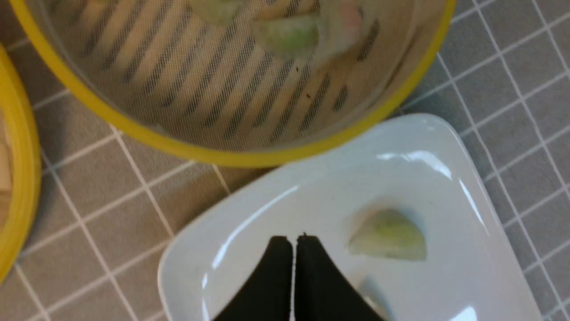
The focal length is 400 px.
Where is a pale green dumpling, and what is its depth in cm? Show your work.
Location: (388, 237)
Edge pixels: (357, 231), (423, 237)
Size in pixels = √((423 - 357)² + (237 - 231)²) = 66 px
Real size ≈ 4.6 cm
Depth = focal length · real size / size in pixels = 400 · 4.6 / 66 = 27.9 cm
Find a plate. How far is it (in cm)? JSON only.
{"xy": [402, 170], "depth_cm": 29.8}
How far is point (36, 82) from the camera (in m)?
0.27
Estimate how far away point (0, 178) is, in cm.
24.3
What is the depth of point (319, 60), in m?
0.27
